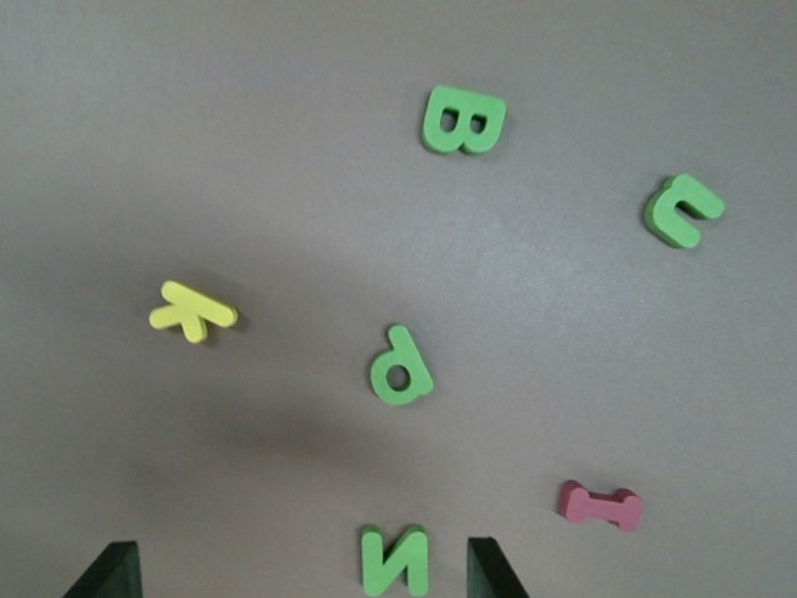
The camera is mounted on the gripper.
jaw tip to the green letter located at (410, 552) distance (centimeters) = 10
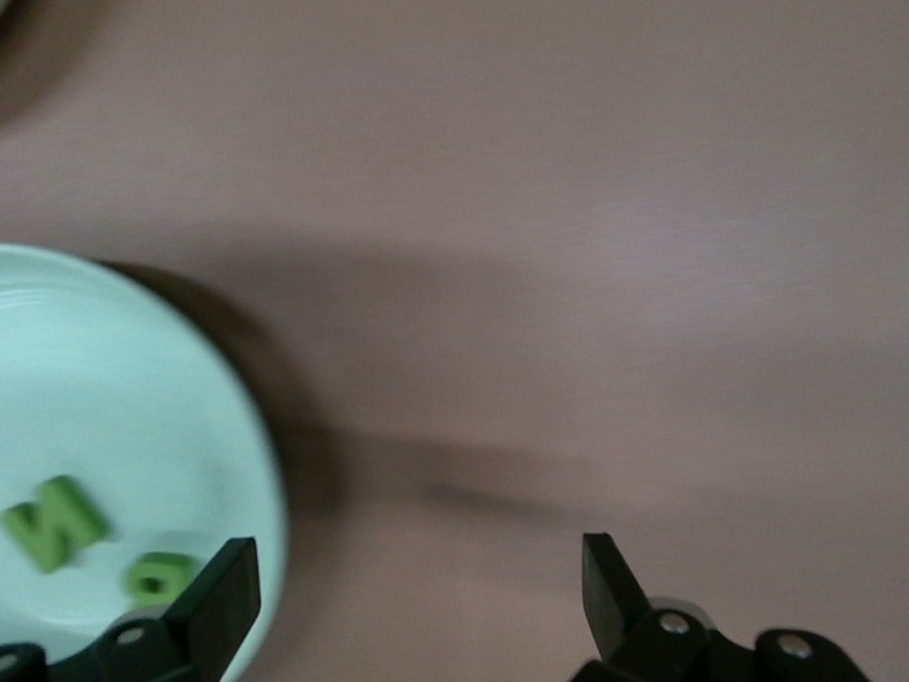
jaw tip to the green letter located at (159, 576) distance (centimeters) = 12
